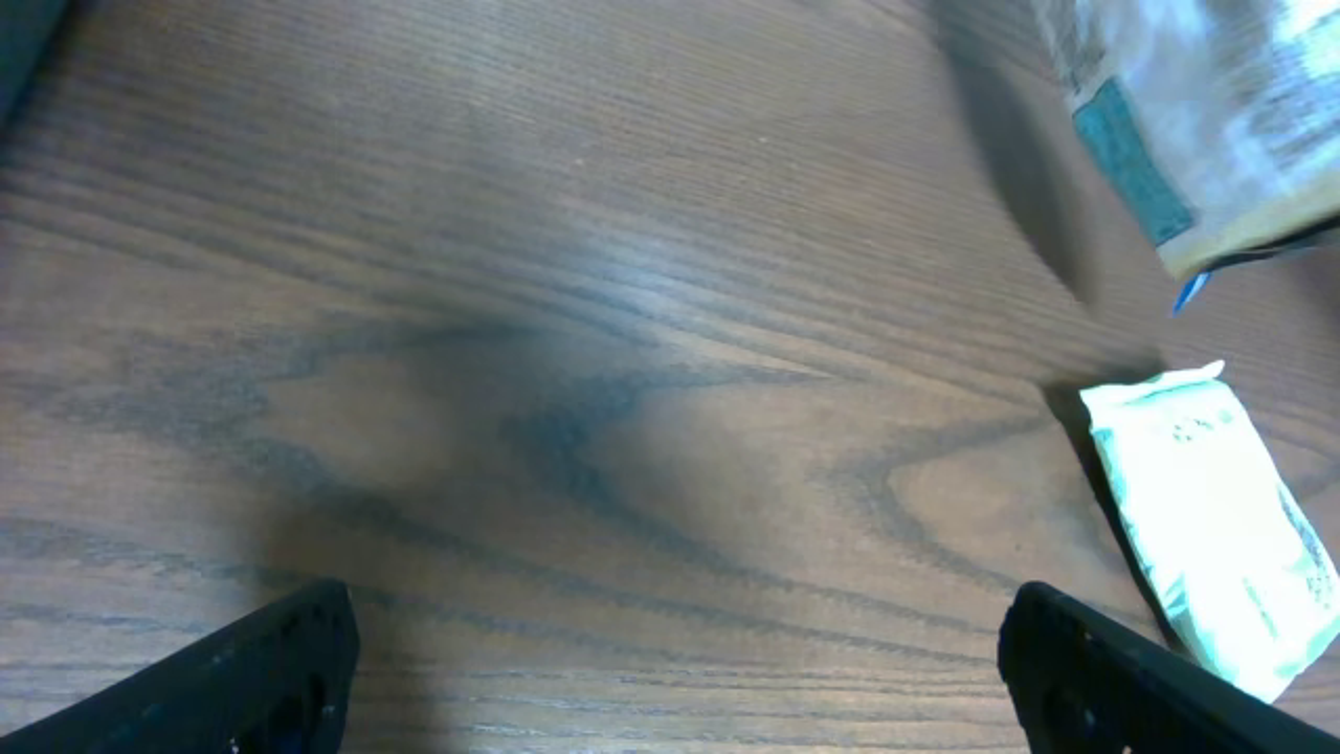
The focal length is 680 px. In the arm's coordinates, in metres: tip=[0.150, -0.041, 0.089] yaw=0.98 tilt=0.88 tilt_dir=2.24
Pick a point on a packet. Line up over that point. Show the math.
Packet: at (1230, 553)
Where the gripper would land: (538, 629)
Gap right in the picture: about 0.251 m
Gap up in the picture: about 0.028 m
Picture right, in the arm's axes = (cos(yaw), sin(yaw)) = (cos(0.98), sin(0.98)) = (0.557, 0.830)
Picture up, in the arm's axes = (-sin(yaw), cos(yaw)) = (-0.830, 0.557)
Move = gap right * picture right + gap up * picture up = 0.251 * (0.557, 0.830) + 0.028 * (-0.830, 0.557) = (0.117, 0.224) m
New position = tip + move = (0.150, -0.041) + (0.117, 0.224) = (0.267, 0.183) m
Distance to move = sqrt(0.117^2 + 0.224^2) = 0.253 m
Lined up already (within 0.02 m)? 0.253 >= 0.02, so no
